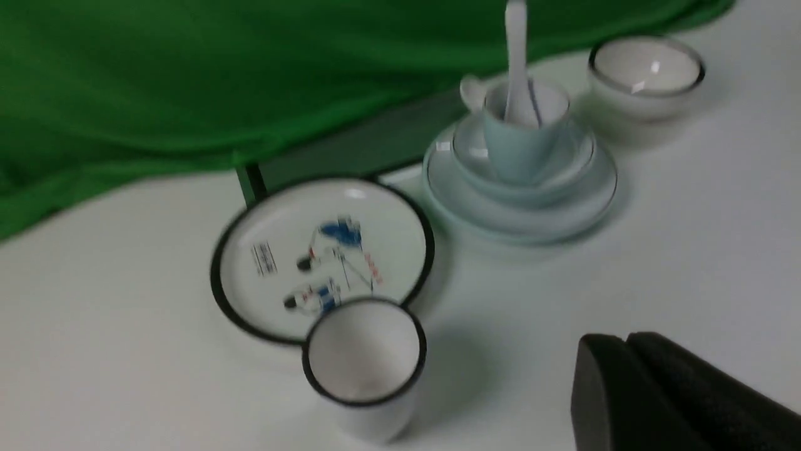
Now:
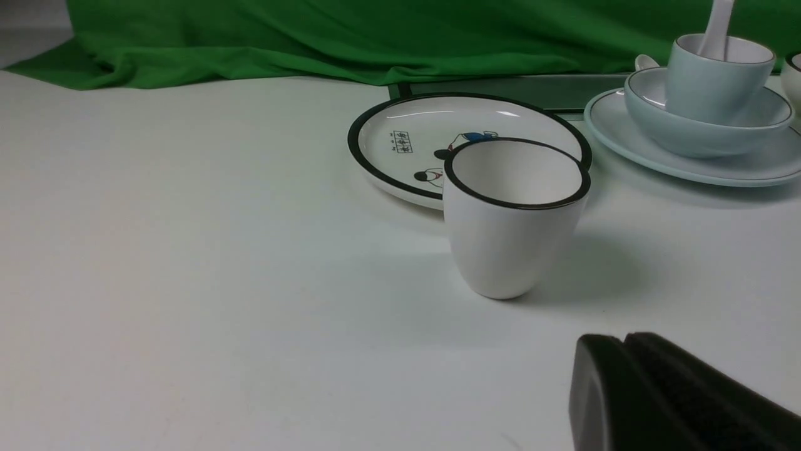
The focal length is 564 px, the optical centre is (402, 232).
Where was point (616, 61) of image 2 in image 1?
[444, 79]
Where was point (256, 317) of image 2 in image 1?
out of view
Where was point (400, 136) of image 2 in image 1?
[262, 251]
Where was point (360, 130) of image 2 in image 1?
[221, 262]
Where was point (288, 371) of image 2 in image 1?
out of view
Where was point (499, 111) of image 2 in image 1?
[348, 193]
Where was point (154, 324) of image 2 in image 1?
out of view
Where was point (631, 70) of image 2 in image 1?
[461, 87]
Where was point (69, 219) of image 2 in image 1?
out of view
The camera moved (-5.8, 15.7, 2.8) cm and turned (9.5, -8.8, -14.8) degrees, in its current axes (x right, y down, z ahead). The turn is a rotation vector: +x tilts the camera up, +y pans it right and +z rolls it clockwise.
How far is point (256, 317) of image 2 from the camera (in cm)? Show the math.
Same point in image 1: out of view, so can't triangulate
Estimated depth ≈ 31.1 cm
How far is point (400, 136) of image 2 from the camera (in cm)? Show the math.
Same point in image 1: (262, 251)
Lens distortion: small
Without the rotation = (262, 251) rotated by (-9.5, 8.8, 14.8) degrees = (337, 318)
Parallax in y = 318 - 136 = 182 px
Pixels from centre = 318 - 232 = 86 px
Depth = (focal length * move down - pixels from centre * move ahead) / parallax = (564 * 15.7 - 86 * 2.8) / 182 = (8854.8 - 240.8) / 182 = 8614 / 182 = 47.3 cm
